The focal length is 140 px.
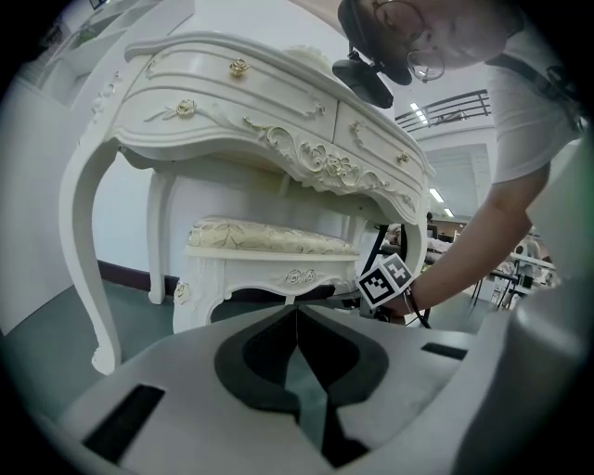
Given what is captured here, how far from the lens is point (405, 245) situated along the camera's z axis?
50.9 cm

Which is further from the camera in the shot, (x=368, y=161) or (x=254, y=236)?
(x=368, y=161)

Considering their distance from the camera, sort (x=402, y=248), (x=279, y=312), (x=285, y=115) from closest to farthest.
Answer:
(x=279, y=312) < (x=285, y=115) < (x=402, y=248)

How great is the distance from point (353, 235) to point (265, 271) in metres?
0.652

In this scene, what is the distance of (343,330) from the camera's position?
0.221 ft

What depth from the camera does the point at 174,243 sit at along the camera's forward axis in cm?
45.9

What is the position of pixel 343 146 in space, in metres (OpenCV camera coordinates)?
(0.093, -0.182, 0.242)

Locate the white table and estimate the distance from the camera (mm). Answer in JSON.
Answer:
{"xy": [279, 130], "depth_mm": 184}

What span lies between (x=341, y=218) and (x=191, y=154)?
29.02 inches

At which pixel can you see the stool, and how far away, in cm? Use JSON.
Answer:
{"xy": [270, 255], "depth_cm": 19.6}

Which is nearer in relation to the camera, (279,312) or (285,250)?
(279,312)

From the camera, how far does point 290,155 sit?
200mm

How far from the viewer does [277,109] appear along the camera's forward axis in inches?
7.00

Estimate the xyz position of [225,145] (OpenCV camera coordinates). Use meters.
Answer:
(-0.105, -0.137, 0.172)

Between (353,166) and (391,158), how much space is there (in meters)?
0.141

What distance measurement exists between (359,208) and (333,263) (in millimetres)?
514

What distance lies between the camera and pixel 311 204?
0.645 metres

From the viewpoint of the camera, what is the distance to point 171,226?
443 mm

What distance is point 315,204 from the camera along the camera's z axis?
643 millimetres
